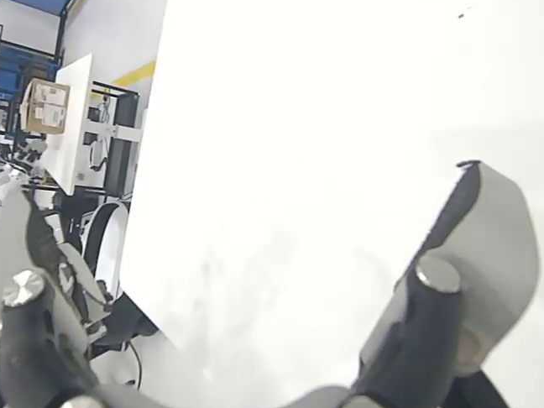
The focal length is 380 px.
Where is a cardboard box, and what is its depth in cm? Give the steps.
Location: (45, 99)
Opposite edges: (40, 134), (47, 80)
Span in the image = sqrt((47 - 40)**2 + (134 - 80)**2) = 54 px
Actual span ~ 24.8 cm
Distance from the camera = focal length * actual span / span in the image = 380 * 24.8 / 54 = 174.5 cm
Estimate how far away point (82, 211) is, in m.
2.78
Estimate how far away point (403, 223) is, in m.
0.27
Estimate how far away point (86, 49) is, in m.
4.00
